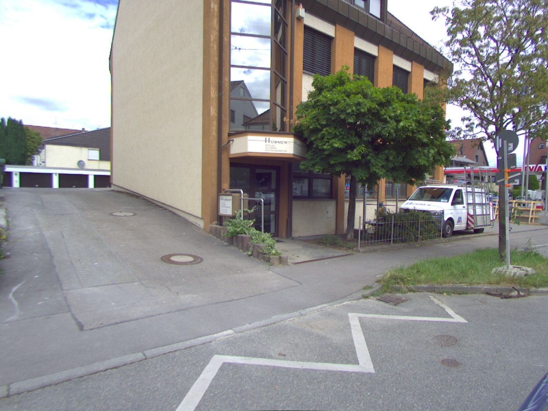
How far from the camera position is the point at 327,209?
11724mm

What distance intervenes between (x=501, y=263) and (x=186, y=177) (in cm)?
811

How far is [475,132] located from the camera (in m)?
8.96

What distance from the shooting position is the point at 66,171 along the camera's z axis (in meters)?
32.8

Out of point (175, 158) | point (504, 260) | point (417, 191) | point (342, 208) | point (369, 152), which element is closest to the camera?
point (504, 260)

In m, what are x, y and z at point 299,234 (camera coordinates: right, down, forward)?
(0.83, 0.91, 10.98)

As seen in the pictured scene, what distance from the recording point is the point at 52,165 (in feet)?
121

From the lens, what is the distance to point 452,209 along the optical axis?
12207mm

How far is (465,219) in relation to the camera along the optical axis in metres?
12.9

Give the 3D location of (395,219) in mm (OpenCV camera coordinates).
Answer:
(3380, 360, 9350)

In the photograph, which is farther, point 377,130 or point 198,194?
point 198,194

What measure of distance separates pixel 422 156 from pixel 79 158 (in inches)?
1543

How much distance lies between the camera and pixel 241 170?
1194 centimetres

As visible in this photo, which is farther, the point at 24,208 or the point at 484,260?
the point at 24,208

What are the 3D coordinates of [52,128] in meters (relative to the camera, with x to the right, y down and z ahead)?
(-49.45, -16.53, 78.01)

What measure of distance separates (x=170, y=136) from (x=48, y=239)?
5.16 metres

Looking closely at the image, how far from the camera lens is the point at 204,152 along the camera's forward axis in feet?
30.1

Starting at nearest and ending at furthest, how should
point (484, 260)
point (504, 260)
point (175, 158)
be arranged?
point (484, 260), point (504, 260), point (175, 158)

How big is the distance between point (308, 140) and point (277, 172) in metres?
2.19

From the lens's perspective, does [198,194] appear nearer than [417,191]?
Yes

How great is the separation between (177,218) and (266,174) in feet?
10.6

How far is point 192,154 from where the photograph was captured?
976 centimetres

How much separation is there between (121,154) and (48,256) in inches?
434
